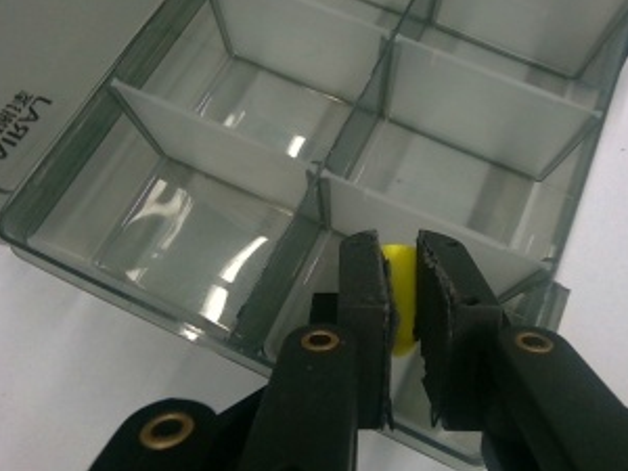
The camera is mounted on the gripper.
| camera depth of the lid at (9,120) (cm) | 15.9 |
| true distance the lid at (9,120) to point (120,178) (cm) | 3.8 |
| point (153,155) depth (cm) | 16.7 |
